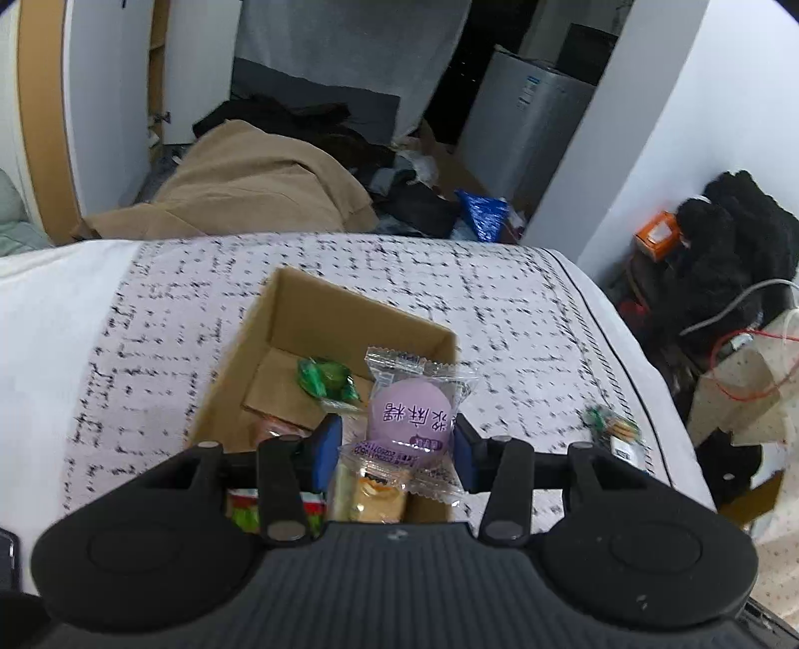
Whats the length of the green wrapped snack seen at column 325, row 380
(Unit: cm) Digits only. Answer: 4.7
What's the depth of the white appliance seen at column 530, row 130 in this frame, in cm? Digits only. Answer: 113.4
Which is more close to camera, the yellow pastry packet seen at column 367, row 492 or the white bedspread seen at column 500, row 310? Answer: yellow pastry packet
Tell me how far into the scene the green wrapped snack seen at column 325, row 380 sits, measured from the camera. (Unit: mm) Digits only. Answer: 290
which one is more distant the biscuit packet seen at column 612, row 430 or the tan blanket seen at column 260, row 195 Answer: tan blanket
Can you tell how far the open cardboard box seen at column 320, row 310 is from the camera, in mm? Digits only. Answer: 292
